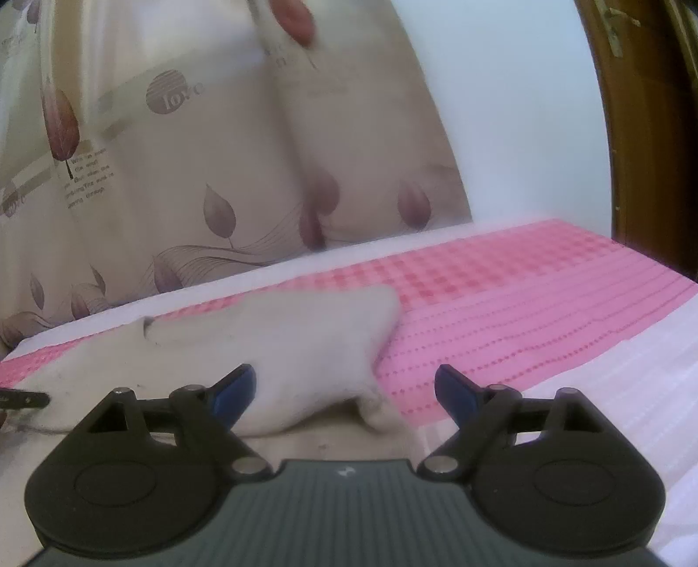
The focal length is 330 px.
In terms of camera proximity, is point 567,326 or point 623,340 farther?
point 567,326

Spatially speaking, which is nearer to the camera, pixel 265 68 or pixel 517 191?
pixel 265 68

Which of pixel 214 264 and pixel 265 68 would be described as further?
pixel 214 264

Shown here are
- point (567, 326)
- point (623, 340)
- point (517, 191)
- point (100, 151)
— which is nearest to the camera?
point (623, 340)

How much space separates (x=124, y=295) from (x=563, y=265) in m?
0.685

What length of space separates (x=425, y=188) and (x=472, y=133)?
0.133 meters

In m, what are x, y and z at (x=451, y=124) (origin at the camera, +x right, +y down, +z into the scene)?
(0.168, -0.264, 0.476)

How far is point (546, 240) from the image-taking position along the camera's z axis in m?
0.391

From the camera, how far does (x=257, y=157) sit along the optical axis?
461mm

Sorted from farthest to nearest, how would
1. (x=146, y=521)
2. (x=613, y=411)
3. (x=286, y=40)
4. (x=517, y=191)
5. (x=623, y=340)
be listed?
(x=517, y=191) → (x=286, y=40) → (x=623, y=340) → (x=613, y=411) → (x=146, y=521)

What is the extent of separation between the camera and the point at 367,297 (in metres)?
0.304

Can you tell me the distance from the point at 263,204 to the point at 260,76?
8.07 inches

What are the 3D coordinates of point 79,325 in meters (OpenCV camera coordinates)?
(-0.523, 0.077, 0.472)

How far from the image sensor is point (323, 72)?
1.291 feet

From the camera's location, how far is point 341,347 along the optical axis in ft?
0.782

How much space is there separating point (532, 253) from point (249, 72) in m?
0.472

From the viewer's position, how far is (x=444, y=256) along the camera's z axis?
40.9 centimetres

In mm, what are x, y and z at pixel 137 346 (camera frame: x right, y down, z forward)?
(-252, 73, 326)

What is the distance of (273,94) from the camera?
42.3 centimetres

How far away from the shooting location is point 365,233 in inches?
20.02

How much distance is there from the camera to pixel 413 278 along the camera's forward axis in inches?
14.52

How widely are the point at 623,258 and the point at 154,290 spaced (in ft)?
2.379

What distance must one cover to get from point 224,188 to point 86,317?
0.402 metres
